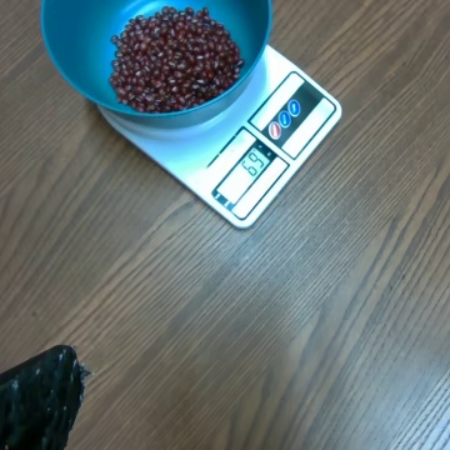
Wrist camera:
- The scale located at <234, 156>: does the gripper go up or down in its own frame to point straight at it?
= down
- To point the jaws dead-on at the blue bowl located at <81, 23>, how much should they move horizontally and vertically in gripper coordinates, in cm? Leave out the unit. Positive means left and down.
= [15.8, -7.6]
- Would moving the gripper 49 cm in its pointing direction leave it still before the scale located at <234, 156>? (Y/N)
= N
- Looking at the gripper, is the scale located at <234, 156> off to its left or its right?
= left
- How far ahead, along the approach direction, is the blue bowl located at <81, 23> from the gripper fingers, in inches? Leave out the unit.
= 11.4
